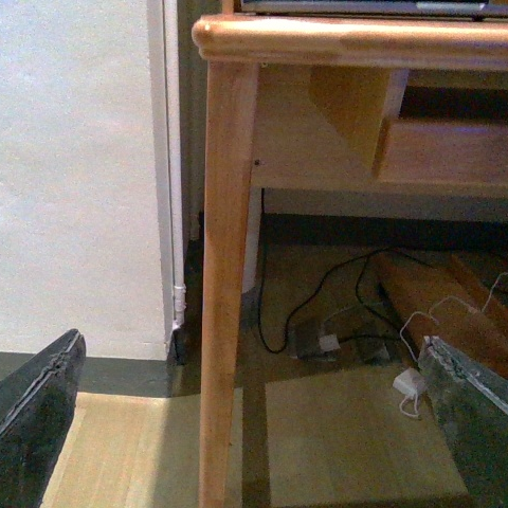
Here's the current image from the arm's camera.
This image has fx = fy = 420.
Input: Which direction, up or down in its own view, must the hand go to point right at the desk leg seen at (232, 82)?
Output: up
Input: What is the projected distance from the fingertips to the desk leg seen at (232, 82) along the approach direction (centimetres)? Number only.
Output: 25.4
